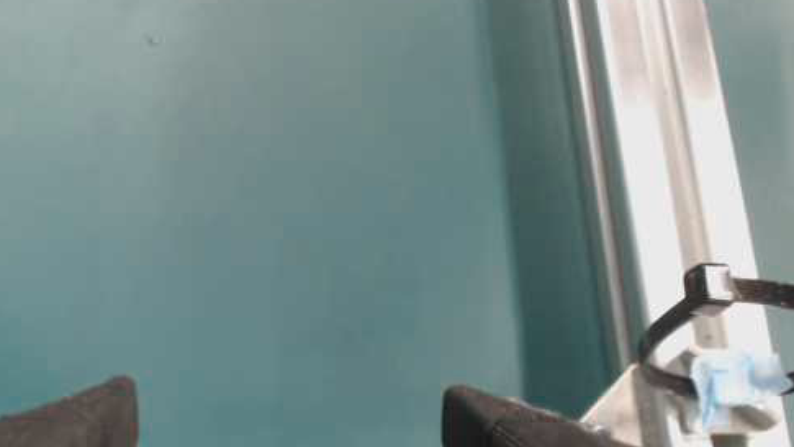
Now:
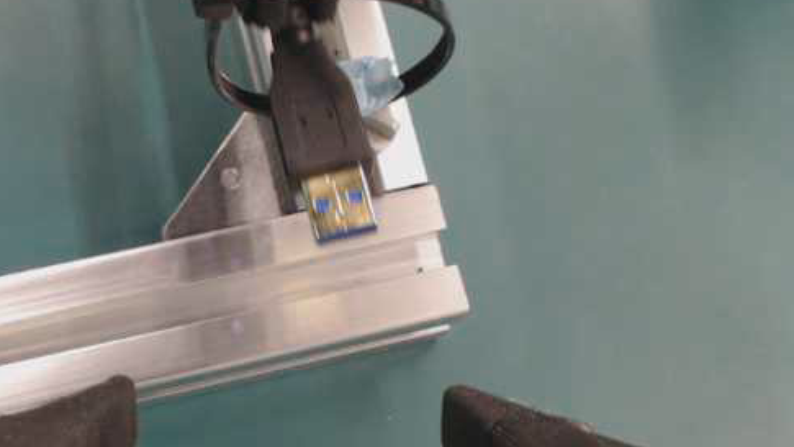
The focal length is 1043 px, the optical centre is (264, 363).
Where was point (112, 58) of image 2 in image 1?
[480, 298]
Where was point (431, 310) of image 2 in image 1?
out of view
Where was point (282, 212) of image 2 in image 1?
out of view
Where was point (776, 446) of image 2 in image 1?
out of view
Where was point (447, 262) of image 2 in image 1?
out of view
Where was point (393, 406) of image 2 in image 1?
out of view
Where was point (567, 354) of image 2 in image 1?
out of view
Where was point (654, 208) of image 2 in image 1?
out of view
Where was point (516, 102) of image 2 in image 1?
out of view
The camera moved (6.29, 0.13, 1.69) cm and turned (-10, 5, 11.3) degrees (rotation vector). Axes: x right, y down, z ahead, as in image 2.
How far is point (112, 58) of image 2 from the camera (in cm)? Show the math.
Same point in image 1: (480, 298)
Lens distortion: small
Without the rotation = (480, 298) rotated by (10, -5, -11.3) degrees = (357, 81)
Shift in x = 357 − 112 = 245 px
Pixels from centre = 357 − 264 = 93 px
Depth = (focal length × move right − pixels from centre × move ahead) ÷ shift = (1043 × 6.29 − 93 × 1.69) ÷ 245 = (6560.47 − 157.17) ÷ 245 = 6403.3 ÷ 245 = 26.1 cm
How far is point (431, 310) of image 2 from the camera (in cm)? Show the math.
Same point in image 1: out of view, so can't triangulate
Depth ≈ 22.4 cm
